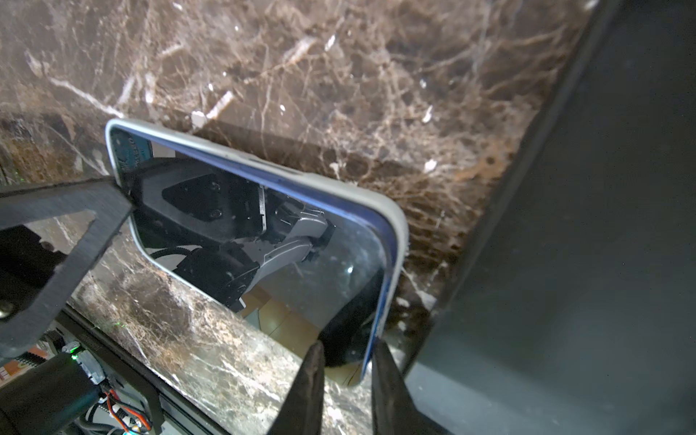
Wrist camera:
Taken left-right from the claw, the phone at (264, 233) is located 3.1 centimetres left.
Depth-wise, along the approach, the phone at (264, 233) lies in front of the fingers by 1.9 centimetres.
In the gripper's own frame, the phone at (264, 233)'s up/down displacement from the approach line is 4.0 centimetres up.
